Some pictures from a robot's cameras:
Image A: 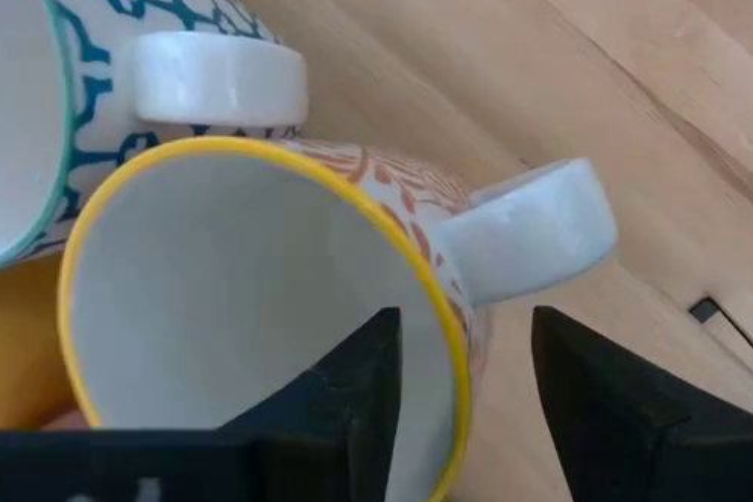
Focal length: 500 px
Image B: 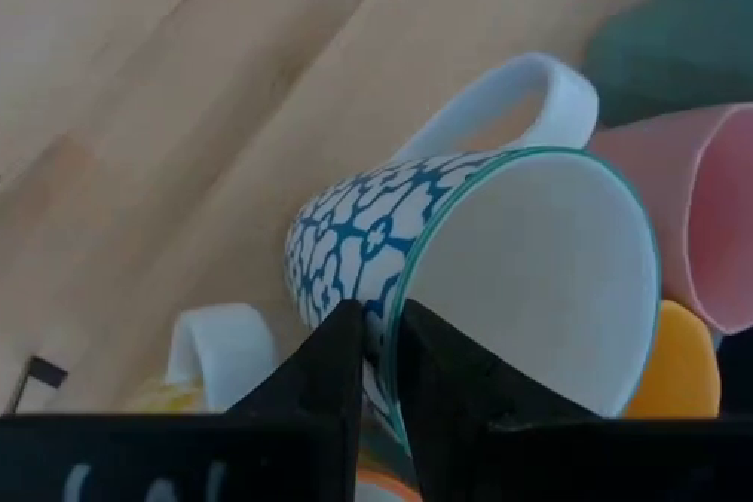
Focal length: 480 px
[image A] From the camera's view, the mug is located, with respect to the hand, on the left.
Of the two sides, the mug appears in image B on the right.
